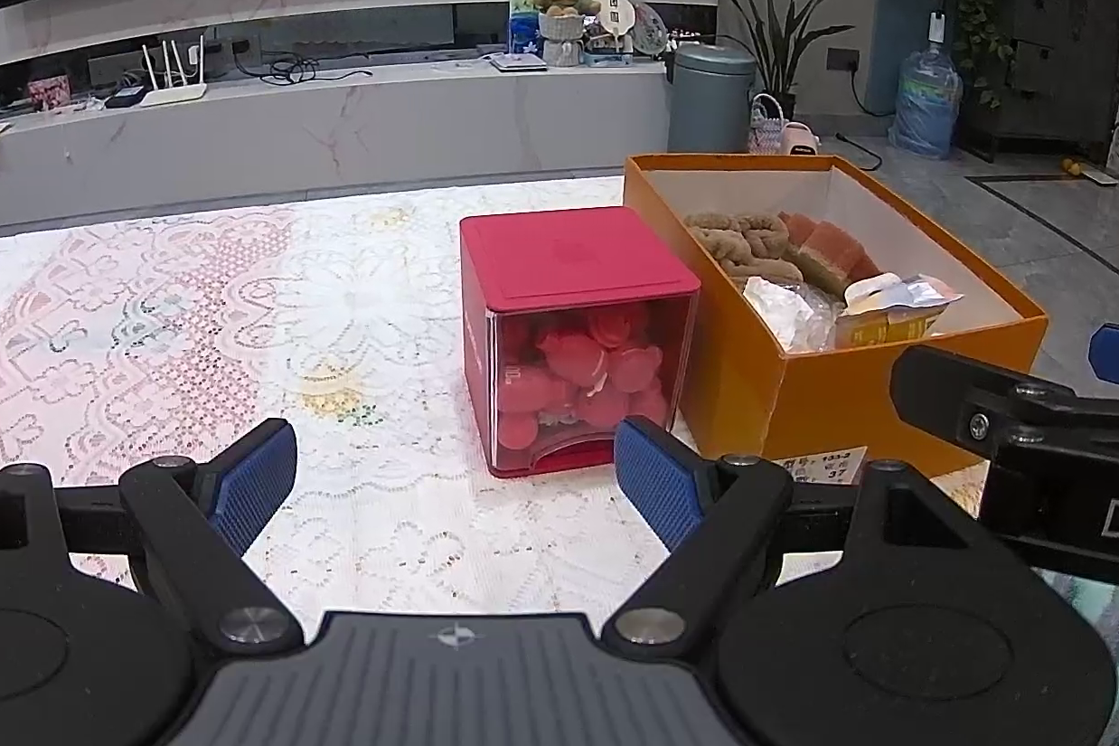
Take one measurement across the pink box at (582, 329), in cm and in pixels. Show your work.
Actual span ≈ 15.9 cm
Edges: (575, 210), (590, 465)
Span in the image = √((590 − 575)² + (465 − 210)²) = 255 px
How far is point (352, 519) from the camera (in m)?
0.361
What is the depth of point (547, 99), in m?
1.920
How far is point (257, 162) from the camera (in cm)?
189.6
